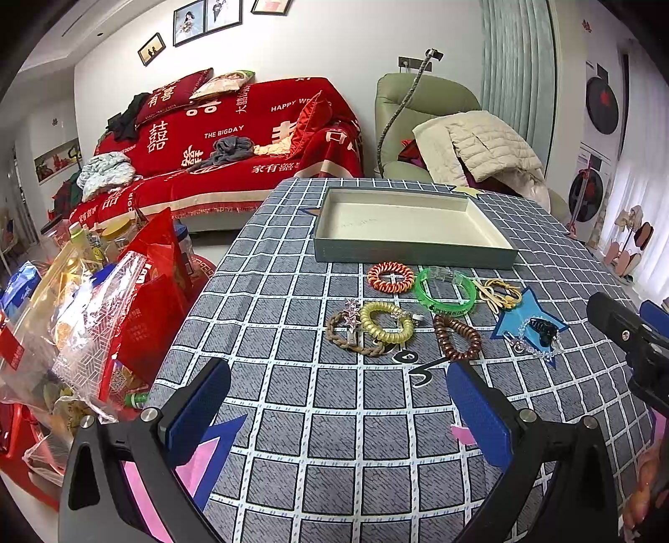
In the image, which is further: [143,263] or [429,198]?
[429,198]

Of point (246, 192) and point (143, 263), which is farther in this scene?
point (246, 192)

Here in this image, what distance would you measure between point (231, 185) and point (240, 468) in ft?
4.09

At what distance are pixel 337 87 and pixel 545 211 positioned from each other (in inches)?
64.03

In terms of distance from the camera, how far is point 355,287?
295mm

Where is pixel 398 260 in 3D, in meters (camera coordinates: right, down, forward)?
(0.079, -0.033, 0.324)

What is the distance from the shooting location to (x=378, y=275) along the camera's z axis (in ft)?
1.01

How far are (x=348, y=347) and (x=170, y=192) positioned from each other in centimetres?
143.4

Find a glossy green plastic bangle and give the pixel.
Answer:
[445,290]

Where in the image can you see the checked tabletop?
[293,376]

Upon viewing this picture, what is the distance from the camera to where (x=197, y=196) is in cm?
114.4

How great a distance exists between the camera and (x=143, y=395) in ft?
1.13

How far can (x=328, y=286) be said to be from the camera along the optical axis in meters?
0.30

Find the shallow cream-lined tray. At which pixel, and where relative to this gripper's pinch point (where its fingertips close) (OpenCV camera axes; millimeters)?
(412, 251), offset (94, -78, 182)

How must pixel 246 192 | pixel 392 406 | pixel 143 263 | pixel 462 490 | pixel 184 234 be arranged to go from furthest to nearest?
pixel 246 192 → pixel 184 234 → pixel 143 263 → pixel 392 406 → pixel 462 490

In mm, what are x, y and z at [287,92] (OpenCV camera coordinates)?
(-337, -1296, 1342)

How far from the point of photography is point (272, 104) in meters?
1.37

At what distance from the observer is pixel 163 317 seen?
342mm

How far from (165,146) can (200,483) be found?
218.0 cm

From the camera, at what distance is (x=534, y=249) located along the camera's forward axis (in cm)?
36.9
